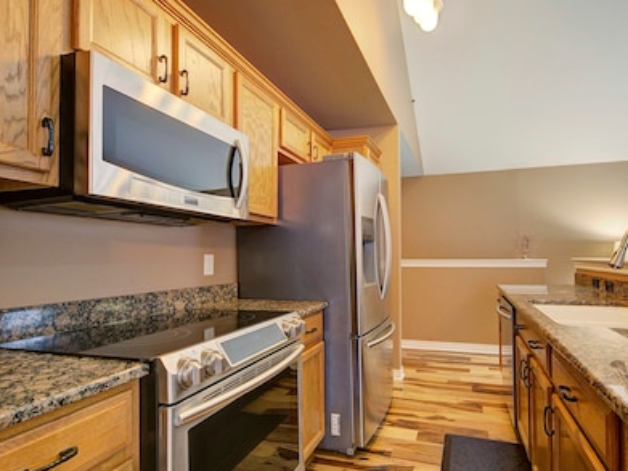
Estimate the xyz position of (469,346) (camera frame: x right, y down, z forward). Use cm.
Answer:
(181, 128, 403)

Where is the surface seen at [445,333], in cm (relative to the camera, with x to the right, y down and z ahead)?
(158, 116, 417)

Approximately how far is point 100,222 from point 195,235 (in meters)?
0.52

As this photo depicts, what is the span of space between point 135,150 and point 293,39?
116 centimetres

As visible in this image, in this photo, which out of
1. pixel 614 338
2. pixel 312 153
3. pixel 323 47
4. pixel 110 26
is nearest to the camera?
pixel 614 338

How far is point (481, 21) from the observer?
2929 millimetres

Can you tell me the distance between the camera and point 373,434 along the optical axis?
2198mm

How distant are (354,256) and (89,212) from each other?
1188 mm

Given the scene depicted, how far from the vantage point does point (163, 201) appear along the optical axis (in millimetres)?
1291

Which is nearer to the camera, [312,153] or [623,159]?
[312,153]

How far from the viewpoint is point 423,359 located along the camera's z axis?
383 cm

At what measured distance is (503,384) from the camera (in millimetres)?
2869

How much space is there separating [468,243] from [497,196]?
0.65 meters

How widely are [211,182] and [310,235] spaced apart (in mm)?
730

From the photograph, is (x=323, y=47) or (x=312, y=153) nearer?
(x=323, y=47)

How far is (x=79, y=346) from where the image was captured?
3.73ft

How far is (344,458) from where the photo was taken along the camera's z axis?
202cm

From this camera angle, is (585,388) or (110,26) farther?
(110,26)

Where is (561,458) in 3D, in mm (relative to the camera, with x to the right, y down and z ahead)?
(790, 710, 1061)

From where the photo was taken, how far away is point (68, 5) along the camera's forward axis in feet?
3.75

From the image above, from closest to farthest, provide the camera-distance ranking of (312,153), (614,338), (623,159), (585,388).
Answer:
1. (585,388)
2. (614,338)
3. (312,153)
4. (623,159)

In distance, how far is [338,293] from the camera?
2.04 metres

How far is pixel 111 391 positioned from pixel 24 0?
3.17 ft
